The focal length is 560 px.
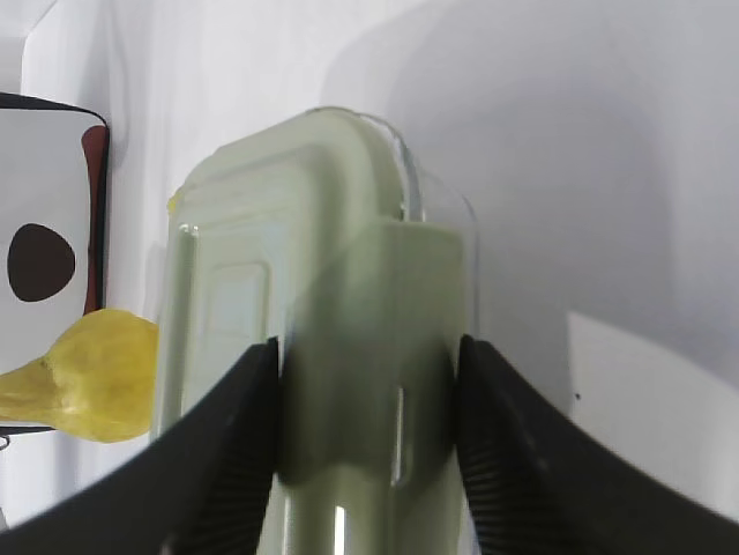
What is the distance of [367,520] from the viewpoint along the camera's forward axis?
0.098m

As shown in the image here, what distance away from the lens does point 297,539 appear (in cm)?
10.2

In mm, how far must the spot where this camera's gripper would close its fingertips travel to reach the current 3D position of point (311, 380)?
19

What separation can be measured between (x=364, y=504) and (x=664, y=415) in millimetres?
69

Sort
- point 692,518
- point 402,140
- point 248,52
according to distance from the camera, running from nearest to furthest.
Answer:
point 692,518, point 402,140, point 248,52

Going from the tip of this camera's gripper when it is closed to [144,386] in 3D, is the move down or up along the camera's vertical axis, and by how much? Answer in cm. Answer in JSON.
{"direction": "down", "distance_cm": 4.2}

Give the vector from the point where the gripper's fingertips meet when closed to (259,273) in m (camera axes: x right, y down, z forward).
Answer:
(-0.025, -0.022, 0.011)

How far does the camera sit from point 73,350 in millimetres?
291

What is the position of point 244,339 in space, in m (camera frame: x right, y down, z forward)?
(-0.031, 0.020, 0.137)

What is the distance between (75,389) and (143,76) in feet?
0.689

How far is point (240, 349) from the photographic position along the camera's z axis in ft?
0.453

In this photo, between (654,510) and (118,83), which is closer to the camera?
(654,510)

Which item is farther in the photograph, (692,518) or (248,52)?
(248,52)

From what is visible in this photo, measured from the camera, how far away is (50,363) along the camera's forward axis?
291 mm

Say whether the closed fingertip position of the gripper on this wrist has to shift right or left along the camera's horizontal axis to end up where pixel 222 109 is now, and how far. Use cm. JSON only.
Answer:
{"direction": "left", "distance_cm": 7.6}

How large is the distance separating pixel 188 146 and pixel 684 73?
0.264 m

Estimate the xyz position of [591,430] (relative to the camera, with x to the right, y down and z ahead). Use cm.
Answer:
(5.2, 4.1, 13.5)

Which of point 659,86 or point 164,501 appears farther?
point 659,86

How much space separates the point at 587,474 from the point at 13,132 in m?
0.425

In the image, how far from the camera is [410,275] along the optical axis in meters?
0.106

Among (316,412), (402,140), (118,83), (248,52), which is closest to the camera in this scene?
(316,412)

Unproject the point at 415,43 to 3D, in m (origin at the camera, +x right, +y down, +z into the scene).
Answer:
(0.014, -0.070, 0.186)

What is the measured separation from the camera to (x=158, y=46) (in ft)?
1.189

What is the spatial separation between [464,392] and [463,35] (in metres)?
0.112

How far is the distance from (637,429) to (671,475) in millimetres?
11

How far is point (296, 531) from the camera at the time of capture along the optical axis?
0.103 m

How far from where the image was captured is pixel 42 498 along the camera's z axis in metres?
0.544
